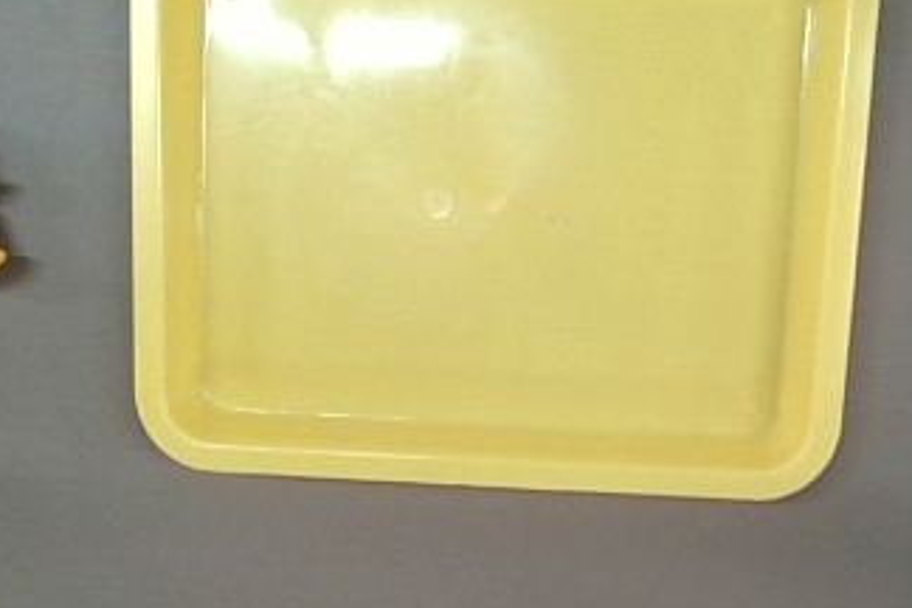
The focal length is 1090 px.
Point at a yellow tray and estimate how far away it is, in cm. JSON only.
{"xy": [502, 167], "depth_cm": 52.4}
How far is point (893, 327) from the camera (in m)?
0.528
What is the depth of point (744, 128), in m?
0.517
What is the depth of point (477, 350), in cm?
53.9
